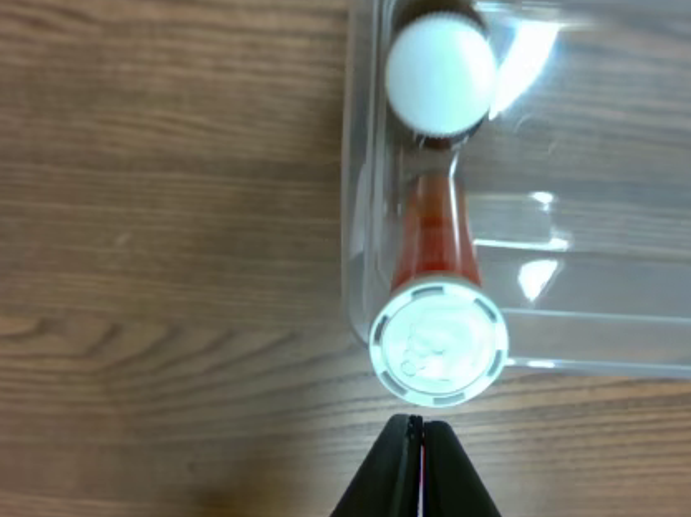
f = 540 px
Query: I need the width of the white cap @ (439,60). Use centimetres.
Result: Something like 2.7 cm.
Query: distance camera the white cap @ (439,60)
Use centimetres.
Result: Somewhere near 13.3 cm.
